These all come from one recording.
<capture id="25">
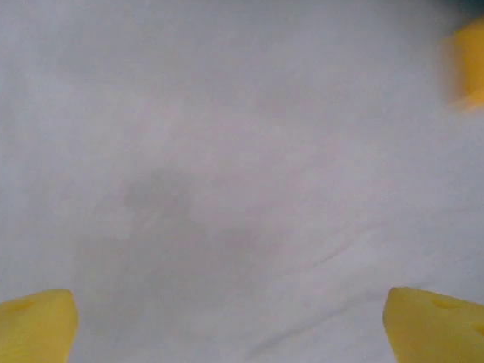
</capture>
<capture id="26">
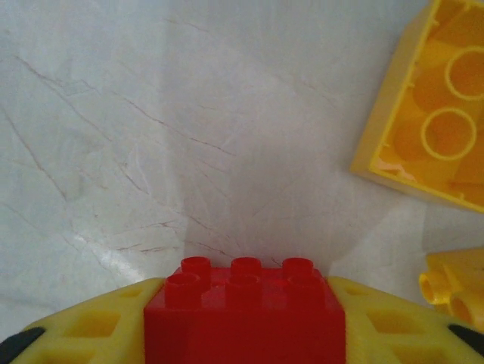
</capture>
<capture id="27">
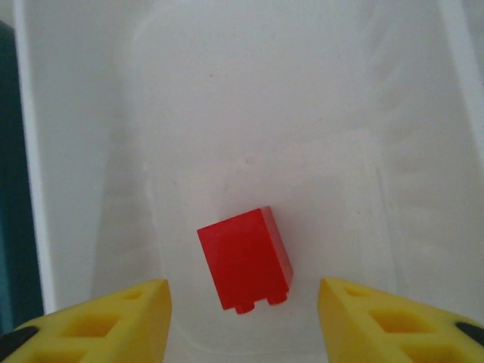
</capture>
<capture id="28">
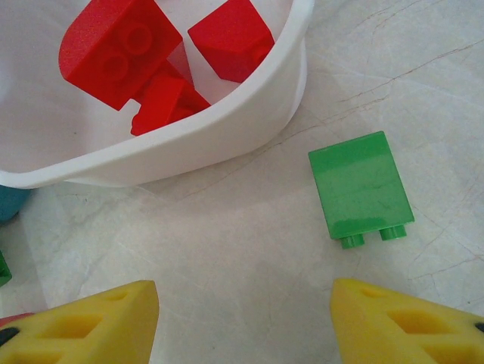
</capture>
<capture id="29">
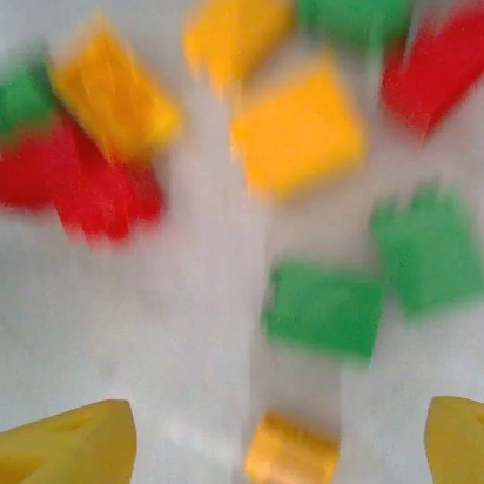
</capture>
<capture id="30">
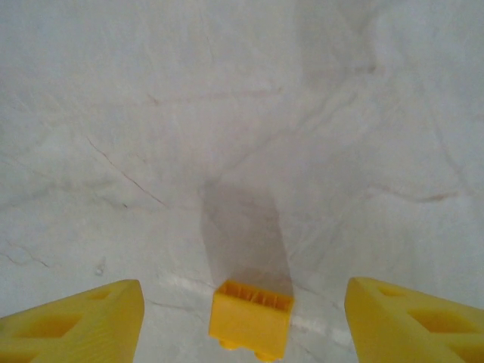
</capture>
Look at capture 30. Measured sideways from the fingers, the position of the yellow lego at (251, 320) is 0.3 centimetres to the right.
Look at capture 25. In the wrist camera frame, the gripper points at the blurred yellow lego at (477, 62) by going up.
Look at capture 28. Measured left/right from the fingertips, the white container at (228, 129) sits 0.5 centimetres to the left.
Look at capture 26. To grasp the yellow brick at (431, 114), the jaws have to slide right.
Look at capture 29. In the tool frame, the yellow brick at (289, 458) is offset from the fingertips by 0.5 centimetres to the right, 6.7 centimetres down and 4.7 centimetres forward.
